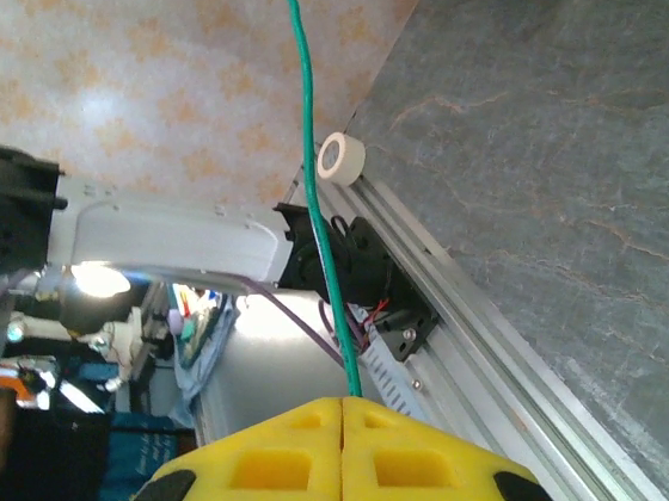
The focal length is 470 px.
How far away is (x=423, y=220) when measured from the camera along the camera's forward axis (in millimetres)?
517

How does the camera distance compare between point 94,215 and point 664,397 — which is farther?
point 94,215

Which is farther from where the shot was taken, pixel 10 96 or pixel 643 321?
pixel 10 96

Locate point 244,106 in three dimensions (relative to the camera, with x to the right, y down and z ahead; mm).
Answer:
(-134, -215, 697)

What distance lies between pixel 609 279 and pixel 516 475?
0.328 m

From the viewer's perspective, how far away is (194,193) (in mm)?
750

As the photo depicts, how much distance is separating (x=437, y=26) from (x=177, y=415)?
2.816 feet

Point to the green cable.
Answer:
[310, 166]

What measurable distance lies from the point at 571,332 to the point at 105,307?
1.153 metres

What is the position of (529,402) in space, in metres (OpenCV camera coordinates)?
(0.157, 0.122, 0.370)

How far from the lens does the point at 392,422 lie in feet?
0.261

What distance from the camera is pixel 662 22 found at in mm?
345

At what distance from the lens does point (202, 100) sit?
26.39 inches

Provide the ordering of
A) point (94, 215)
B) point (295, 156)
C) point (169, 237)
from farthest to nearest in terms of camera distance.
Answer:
1. point (295, 156)
2. point (169, 237)
3. point (94, 215)

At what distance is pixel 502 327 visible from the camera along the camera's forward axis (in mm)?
405

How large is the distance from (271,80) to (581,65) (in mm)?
433

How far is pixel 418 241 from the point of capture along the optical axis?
51.5 cm

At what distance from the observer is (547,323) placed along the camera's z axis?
1.218 ft
